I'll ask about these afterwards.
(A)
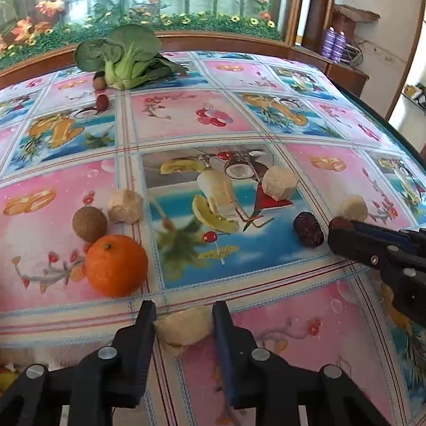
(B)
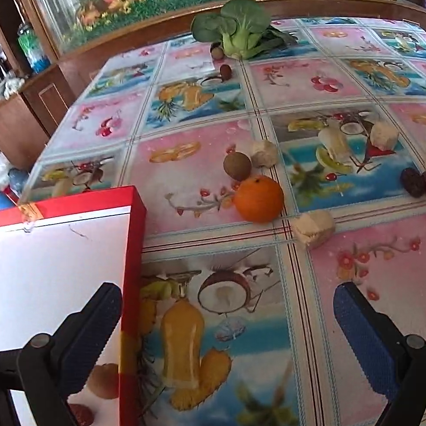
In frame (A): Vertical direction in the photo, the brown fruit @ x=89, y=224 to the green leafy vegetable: up.
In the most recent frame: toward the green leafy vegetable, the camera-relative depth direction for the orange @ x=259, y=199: farther
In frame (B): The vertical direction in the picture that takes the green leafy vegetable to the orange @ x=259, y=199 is down.
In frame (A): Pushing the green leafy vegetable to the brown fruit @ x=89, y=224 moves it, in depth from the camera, closer
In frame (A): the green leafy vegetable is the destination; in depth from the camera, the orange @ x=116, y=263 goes farther
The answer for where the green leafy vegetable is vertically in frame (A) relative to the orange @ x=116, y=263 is up.
